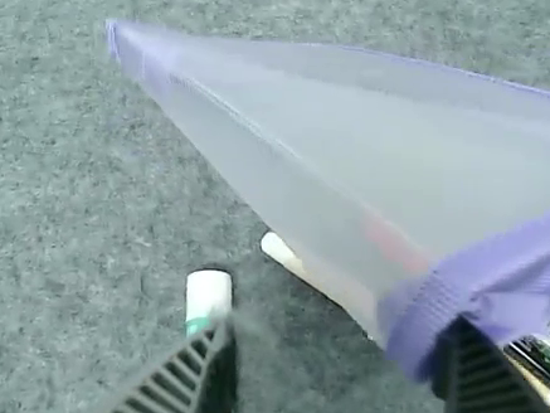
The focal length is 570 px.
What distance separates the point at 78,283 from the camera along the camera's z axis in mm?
259

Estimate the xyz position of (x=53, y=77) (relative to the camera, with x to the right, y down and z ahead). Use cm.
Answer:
(-11.7, -6.8, 30.8)

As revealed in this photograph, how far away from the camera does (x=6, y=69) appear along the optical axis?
12.15 inches

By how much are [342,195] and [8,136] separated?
220 millimetres

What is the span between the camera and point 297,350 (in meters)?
0.25

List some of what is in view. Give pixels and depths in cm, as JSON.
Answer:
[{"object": "white marker", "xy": [208, 302], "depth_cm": 24.3}]

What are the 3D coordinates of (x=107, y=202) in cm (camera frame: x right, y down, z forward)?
(-8.1, -0.2, 27.8)

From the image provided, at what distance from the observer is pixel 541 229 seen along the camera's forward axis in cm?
12.0

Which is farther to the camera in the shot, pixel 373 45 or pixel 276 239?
pixel 373 45

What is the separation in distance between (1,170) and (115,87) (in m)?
0.07

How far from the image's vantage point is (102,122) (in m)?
0.30

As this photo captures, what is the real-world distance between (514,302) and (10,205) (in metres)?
0.24

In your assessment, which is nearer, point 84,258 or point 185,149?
point 84,258

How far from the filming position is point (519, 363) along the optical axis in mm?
247

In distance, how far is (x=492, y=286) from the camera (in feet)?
0.36

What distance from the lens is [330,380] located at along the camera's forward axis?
247 mm

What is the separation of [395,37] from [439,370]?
0.26 m

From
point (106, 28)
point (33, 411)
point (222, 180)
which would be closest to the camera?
point (33, 411)
